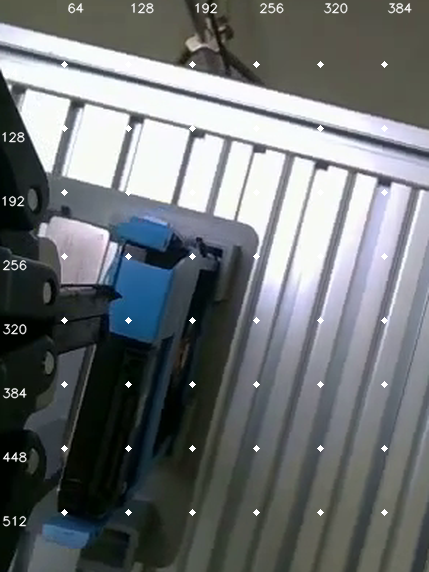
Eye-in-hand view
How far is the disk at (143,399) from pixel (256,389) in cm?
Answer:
15.4 cm
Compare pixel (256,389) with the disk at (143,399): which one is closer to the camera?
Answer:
the disk at (143,399)
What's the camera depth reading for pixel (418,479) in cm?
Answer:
34.6 cm
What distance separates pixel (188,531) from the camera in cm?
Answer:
36.1 cm
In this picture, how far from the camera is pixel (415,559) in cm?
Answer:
34.7 cm
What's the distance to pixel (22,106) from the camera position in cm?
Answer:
36.6 cm
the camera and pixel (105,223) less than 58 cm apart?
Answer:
yes
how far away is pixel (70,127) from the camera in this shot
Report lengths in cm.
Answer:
36.7 cm
